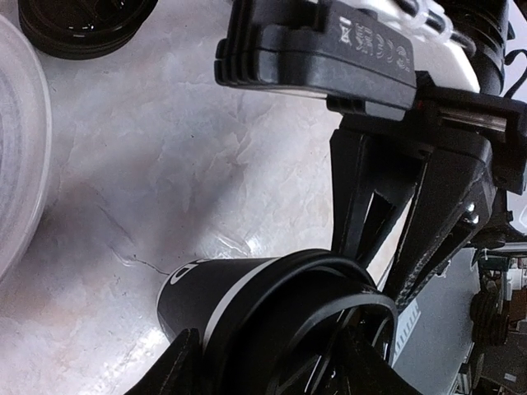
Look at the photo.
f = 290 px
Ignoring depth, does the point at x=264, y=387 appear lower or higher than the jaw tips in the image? lower
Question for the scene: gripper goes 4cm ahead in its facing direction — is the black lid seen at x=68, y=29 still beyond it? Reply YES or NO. YES
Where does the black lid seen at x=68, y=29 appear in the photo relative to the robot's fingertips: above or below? above
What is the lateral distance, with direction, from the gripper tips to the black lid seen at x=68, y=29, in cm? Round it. 11cm to the left
